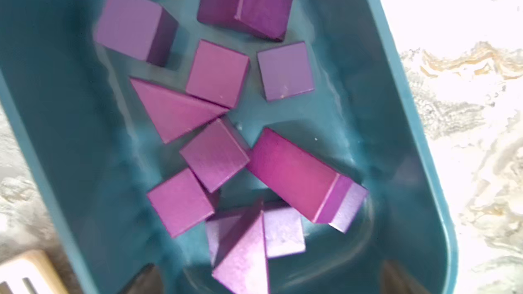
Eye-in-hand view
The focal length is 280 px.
In the plane at right angles to the fingers, the tool must move to align with the purple bricks by 3 centimeters to the left and 4 centimeters up.
For the arm to point straight at the storage bin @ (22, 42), its up/down shift in the gripper's own frame is 6 centimeters up.
The purple wedge lies roughly 6 centimeters from the fingertips.
The lateral shift required before the jaws line up with the storage bin is 11 centimeters to the left.
Depth-wise, along the approach, the purple bricks lie in front of the fingers by 8 centimeters.
Along the tool axis, the storage bin sits beyond the tool tip by 7 centimeters.
